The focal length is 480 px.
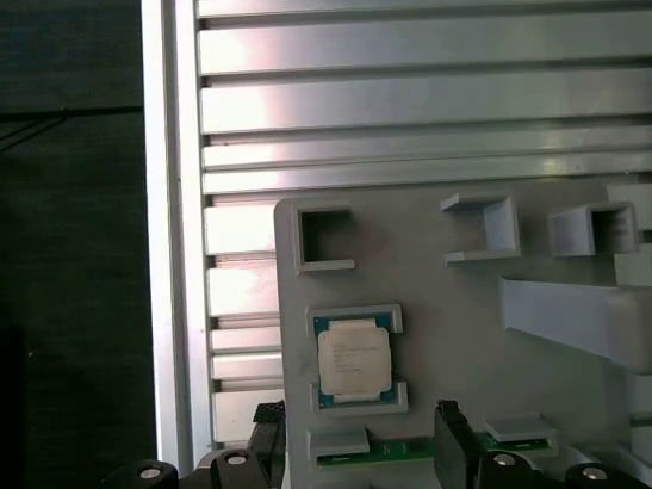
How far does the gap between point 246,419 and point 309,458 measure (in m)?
0.05

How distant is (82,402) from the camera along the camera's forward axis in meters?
1.14

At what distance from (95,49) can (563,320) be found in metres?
1.30

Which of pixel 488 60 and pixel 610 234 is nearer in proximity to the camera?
pixel 610 234

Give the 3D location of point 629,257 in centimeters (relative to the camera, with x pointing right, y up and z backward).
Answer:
(20.2, -0.8, -30.9)

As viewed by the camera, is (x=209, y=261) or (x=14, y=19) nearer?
(x=209, y=261)

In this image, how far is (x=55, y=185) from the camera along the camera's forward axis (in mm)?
1171

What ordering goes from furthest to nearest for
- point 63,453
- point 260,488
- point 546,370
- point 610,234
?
point 63,453 > point 546,370 > point 610,234 > point 260,488

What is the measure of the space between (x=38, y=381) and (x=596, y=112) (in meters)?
1.27

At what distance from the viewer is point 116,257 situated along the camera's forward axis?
45.67 inches

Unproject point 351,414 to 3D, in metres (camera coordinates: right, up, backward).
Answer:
(0.015, -0.102, -0.286)

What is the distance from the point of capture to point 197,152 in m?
0.31

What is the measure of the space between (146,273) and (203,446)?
36.56 inches

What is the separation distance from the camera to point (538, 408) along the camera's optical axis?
299 millimetres

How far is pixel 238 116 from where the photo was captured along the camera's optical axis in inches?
12.33

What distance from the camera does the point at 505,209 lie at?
0.27m

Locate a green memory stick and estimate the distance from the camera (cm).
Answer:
(372,452), 28.2 cm

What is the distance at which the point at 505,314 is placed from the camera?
0.30 meters
